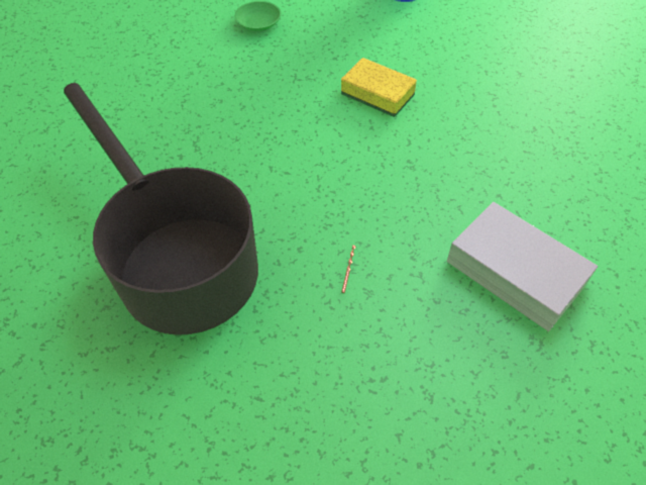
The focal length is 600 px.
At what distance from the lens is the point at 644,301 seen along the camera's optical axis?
692mm

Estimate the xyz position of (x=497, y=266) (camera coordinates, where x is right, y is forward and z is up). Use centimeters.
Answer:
(19.6, 67.6, -2.7)

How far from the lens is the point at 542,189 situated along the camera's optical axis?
79.5 cm

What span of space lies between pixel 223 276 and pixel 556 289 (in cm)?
36.1

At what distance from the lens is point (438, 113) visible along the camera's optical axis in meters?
0.88

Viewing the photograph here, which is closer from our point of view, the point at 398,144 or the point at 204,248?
the point at 204,248

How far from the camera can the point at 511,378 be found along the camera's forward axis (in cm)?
63.8

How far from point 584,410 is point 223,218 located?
46.2cm

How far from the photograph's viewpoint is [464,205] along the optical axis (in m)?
0.78

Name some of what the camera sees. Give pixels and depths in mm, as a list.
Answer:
- bowl (257, 15): 1028 mm
- pot (172, 238): 747 mm
- box (521, 265): 677 mm
- sponge (379, 87): 874 mm

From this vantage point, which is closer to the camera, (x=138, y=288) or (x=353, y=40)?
(x=138, y=288)

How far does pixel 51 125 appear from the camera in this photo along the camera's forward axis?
876 millimetres

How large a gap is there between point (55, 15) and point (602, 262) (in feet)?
3.14

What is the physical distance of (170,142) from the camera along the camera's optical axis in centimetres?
85.3

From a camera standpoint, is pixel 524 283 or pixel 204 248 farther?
pixel 204 248

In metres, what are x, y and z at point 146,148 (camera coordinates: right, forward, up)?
(-0.249, 0.847, 0.133)

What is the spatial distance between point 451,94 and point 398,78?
0.291 feet

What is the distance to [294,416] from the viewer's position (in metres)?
0.62
